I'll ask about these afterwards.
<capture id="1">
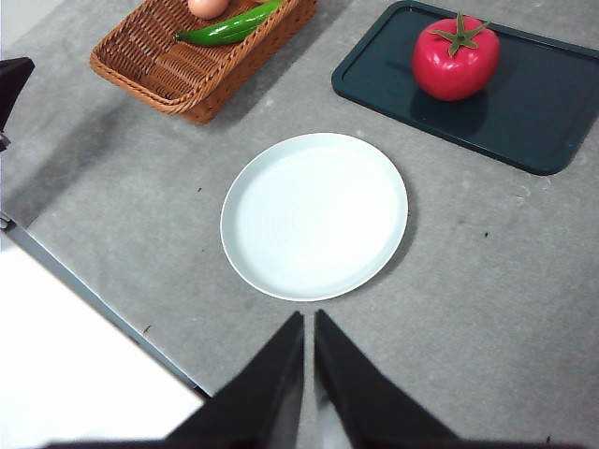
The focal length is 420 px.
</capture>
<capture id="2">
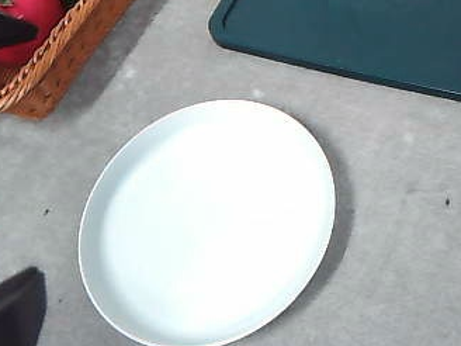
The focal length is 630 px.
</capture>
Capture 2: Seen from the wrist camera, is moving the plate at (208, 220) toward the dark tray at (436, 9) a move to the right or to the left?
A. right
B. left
A. right
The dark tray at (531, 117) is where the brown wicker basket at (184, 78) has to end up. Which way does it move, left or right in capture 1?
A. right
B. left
A. right
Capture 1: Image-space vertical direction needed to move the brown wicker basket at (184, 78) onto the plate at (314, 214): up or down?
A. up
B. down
B. down
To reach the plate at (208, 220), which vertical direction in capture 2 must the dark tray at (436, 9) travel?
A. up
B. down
B. down
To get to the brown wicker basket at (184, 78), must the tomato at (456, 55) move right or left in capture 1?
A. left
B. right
A. left
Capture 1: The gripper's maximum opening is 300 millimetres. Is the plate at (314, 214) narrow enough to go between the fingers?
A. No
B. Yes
B. Yes
